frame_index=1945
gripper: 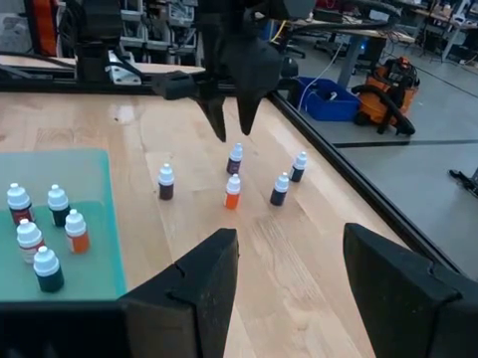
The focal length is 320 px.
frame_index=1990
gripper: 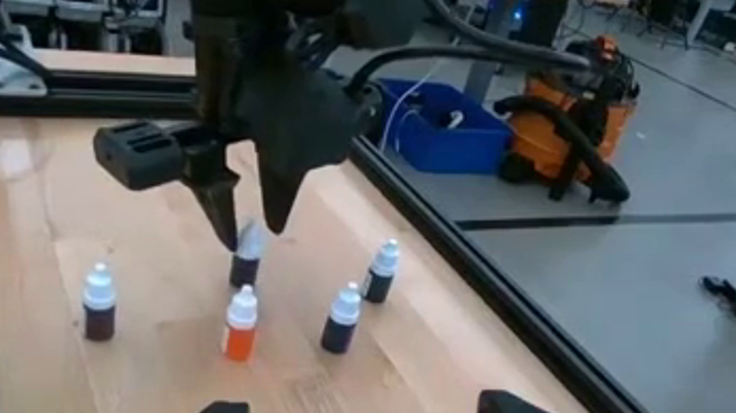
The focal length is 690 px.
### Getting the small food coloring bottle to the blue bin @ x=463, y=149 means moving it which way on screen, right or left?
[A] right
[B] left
A

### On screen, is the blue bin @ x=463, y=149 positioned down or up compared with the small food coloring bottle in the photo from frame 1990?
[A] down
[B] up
B

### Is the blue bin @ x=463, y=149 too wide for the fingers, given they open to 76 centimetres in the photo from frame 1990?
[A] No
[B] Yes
A

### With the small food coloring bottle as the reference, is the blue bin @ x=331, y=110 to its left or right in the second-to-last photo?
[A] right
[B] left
A

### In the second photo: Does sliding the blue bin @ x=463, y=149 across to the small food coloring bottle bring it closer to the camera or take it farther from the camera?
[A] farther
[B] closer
B

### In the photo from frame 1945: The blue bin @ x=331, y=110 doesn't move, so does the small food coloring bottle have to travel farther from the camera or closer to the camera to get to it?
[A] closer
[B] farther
B

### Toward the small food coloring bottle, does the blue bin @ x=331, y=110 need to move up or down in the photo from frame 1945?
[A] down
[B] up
A

